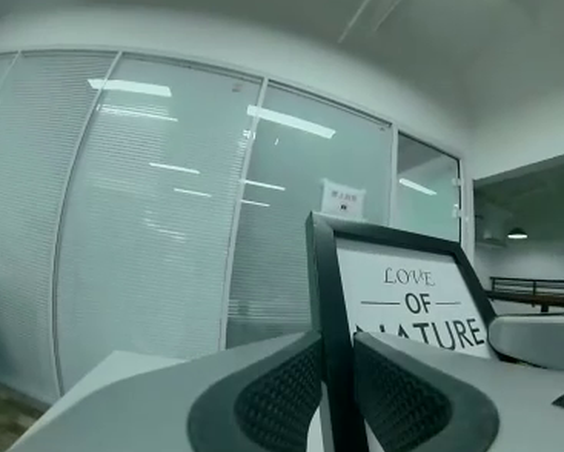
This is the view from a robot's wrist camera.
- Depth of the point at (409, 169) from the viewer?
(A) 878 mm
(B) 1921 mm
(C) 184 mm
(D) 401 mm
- B
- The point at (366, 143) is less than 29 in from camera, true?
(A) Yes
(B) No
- B
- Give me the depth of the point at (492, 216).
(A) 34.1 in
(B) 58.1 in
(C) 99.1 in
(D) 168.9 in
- D
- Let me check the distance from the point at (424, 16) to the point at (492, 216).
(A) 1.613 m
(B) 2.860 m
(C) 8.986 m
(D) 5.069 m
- D
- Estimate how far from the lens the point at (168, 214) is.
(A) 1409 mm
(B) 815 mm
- A
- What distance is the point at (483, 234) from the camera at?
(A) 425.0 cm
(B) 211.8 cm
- A
